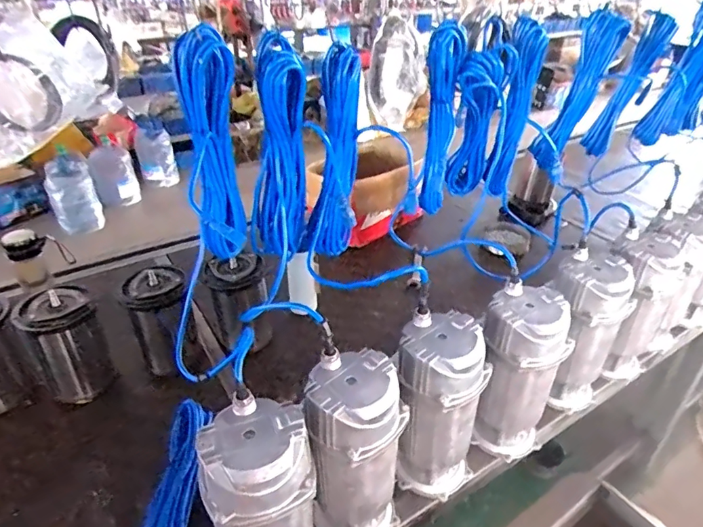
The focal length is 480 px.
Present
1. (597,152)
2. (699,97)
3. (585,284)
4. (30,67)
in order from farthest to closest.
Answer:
1. (699,97)
2. (597,152)
3. (585,284)
4. (30,67)

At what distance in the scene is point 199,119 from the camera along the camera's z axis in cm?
69.9

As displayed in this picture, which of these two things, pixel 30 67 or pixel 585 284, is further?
pixel 585 284

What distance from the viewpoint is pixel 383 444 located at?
1.978 ft

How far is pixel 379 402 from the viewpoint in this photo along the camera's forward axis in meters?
0.589

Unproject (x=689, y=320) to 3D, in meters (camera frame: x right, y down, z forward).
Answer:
(0.799, 0.134, 1.129)

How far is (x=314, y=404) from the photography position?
575mm

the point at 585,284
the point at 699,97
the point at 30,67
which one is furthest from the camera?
the point at 699,97

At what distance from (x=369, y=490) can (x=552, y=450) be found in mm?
1251

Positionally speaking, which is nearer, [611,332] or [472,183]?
[611,332]

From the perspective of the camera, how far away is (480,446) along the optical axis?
2.793 feet

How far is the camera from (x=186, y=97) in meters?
0.660

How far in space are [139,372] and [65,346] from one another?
15.0 centimetres

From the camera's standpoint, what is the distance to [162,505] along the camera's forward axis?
74.2 centimetres

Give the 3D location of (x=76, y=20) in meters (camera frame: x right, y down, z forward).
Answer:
(-0.481, -0.425, 0.836)

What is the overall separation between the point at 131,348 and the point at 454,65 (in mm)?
832

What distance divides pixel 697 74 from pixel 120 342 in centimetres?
164.2

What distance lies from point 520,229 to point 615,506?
0.829 metres

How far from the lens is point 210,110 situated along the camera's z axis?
0.698 meters

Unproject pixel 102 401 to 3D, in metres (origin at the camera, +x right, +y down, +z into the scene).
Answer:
(-0.519, 0.288, 0.998)

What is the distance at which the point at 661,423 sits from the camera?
5.159 feet

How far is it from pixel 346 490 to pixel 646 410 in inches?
54.00

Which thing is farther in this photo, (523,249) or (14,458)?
(523,249)
